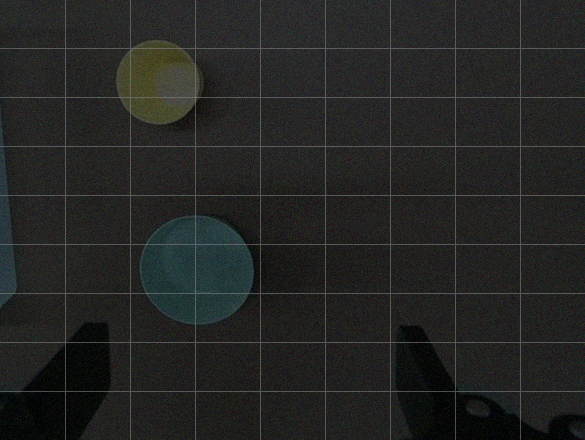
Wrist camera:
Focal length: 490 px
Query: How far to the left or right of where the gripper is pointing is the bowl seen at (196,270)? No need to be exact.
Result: Left by 9 cm.
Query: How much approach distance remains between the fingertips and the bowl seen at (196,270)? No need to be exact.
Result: 38 cm.
